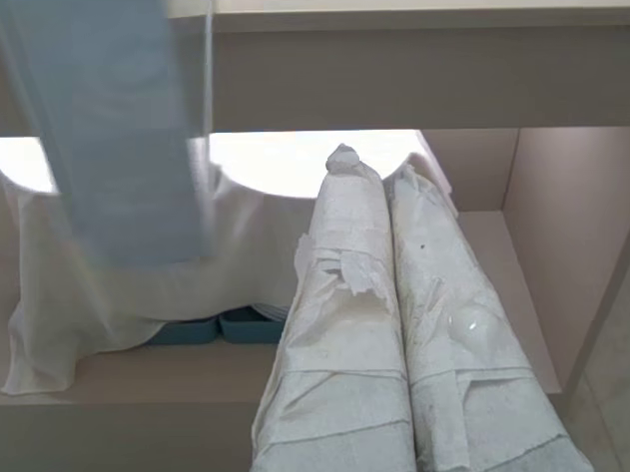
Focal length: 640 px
- Depth-wise, how much farther is pixel (509, 271) than pixel (209, 288), in inches? Just the number.
= 7.0
- If you stretched a string from pixel (102, 294) straight to pixel (16, 249), how long would it be, in inches? Just the number.
= 6.3
- Can you tell me which is farther away, pixel (16, 249) or pixel (282, 20)?
= pixel (16, 249)
- Along the viewing direction, how far away is pixel (216, 461), in inches? Just the number.
= 35.8
- From where this photo was taken, how far away is pixel (30, 471), in inches? Just the number.
= 36.4
- Please report the distance between the lens and pixel (102, 294). Answer in inches. Just the number.
= 31.3
